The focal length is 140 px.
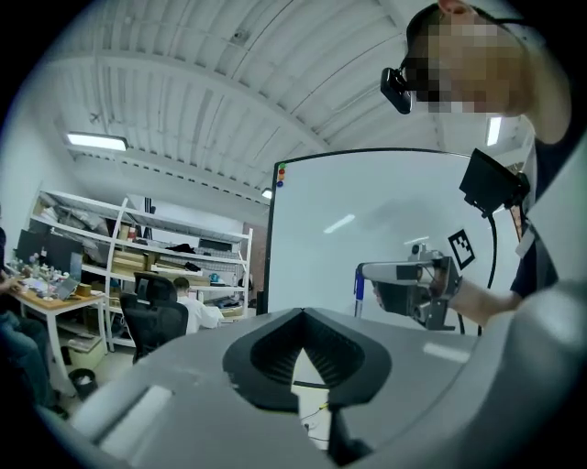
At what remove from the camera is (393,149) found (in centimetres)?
45.7

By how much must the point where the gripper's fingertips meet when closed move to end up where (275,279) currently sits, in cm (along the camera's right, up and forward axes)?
(-7.8, -9.1, 34.6)

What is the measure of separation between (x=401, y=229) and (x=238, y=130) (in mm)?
1935

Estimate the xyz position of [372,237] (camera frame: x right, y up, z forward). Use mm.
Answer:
(239, -1, 402)

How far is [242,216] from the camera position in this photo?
113.22 inches

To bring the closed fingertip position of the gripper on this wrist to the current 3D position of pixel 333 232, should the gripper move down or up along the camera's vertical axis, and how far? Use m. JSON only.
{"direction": "up", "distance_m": 0.070}

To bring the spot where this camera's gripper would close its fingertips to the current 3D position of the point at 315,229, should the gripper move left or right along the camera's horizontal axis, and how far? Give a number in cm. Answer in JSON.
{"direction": "right", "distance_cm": 5.8}

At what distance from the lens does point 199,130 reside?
1273 millimetres

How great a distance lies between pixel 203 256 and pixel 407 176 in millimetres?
2151

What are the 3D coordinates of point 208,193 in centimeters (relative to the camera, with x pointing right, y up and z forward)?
(-171.1, 85.5, 238.4)

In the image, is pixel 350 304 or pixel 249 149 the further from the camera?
pixel 249 149

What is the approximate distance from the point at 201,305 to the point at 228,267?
1.361 meters

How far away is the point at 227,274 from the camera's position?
7.461ft

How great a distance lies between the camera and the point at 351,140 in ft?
4.965

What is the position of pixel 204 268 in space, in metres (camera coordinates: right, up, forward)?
(-1.522, -0.527, 2.044)

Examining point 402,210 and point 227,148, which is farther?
point 227,148

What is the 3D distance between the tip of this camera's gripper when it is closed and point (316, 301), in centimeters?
32.9

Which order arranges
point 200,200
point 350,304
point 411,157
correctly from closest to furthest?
point 350,304
point 411,157
point 200,200

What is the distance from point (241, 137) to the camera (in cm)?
148.2

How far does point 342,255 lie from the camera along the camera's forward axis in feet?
1.366

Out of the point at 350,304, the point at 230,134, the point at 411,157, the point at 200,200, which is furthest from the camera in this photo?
the point at 200,200

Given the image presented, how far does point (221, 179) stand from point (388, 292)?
2676 mm

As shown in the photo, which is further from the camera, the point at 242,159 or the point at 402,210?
the point at 242,159

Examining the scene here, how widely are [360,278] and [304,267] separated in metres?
0.262

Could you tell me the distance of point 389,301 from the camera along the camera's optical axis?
0.198m

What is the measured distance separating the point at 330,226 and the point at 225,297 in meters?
2.271

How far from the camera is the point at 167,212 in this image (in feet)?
10.608
